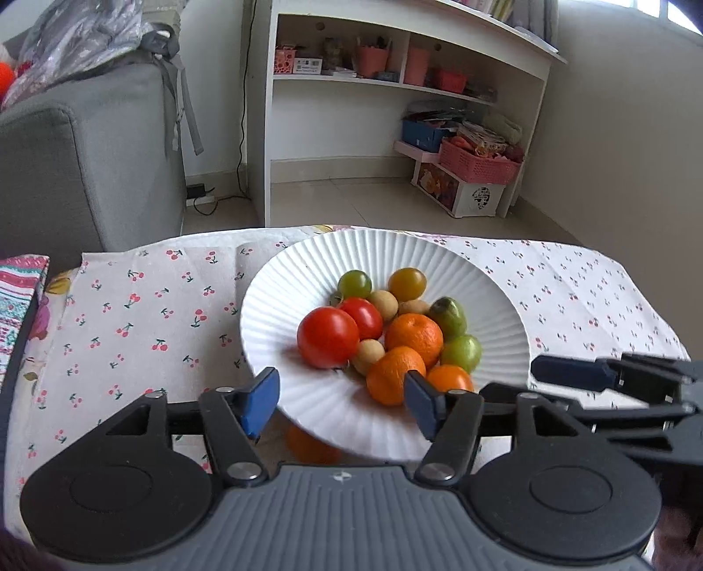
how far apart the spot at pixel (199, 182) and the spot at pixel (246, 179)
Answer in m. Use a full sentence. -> Measured in 3D, the distance from the spot at pixel (199, 182) to the spot at pixel (246, 179) is 0.180 m.
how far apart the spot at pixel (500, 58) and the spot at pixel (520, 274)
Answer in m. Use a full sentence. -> Measured in 3D, the distance from the spot at pixel (500, 58) to the spot at pixel (520, 274) is 0.862 m.
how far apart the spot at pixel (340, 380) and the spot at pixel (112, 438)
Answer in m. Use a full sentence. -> Measured in 3D, the distance from the spot at pixel (340, 380) to the spot at pixel (112, 438) is 0.165 m.
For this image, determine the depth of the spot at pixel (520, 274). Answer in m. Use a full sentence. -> The estimated depth of the spot at pixel (520, 274) from the camera is 0.364 m.
